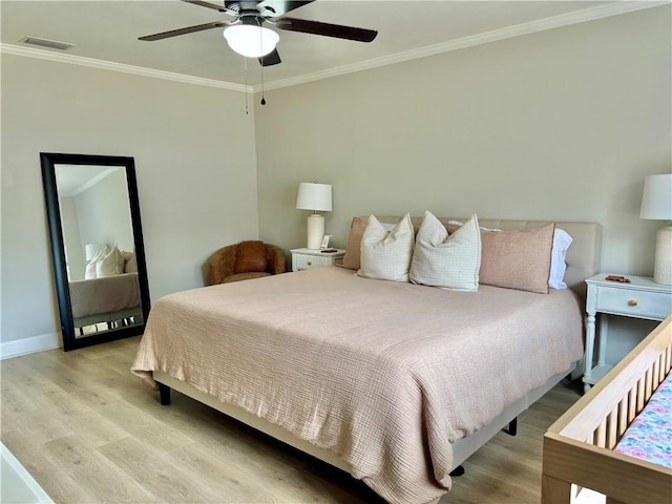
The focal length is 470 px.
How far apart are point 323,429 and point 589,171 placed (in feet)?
8.07

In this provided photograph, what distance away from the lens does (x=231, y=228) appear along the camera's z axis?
530 cm

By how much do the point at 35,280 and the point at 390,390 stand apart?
11.6ft

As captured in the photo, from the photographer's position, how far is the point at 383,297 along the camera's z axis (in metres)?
2.79

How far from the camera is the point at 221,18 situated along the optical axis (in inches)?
126

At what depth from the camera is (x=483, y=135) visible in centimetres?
360

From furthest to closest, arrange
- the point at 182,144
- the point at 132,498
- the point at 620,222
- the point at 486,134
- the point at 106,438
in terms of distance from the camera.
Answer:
the point at 182,144, the point at 486,134, the point at 620,222, the point at 106,438, the point at 132,498

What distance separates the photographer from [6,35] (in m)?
3.40

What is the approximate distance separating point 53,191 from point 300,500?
3.30 meters

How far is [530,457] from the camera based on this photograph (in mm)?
2342

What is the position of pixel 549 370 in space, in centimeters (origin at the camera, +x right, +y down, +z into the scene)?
(114, 63, 251)

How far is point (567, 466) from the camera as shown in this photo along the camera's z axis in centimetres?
103

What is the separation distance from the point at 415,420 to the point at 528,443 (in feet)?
3.64

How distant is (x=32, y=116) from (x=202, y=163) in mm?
1574

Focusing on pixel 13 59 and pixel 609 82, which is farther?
pixel 13 59

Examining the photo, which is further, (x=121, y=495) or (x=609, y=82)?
(x=609, y=82)

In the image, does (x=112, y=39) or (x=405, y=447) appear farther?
(x=112, y=39)

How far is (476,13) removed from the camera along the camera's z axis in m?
3.07

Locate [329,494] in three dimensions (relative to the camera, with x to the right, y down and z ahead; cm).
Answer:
(-3, 107, 208)

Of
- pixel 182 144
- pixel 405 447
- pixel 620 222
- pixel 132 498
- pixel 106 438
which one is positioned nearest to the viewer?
pixel 405 447

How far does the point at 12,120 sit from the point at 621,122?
4446 millimetres

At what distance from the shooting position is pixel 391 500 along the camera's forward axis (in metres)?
1.71

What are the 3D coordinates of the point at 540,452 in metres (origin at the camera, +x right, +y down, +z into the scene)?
(1.04, 1.02, 2.41)
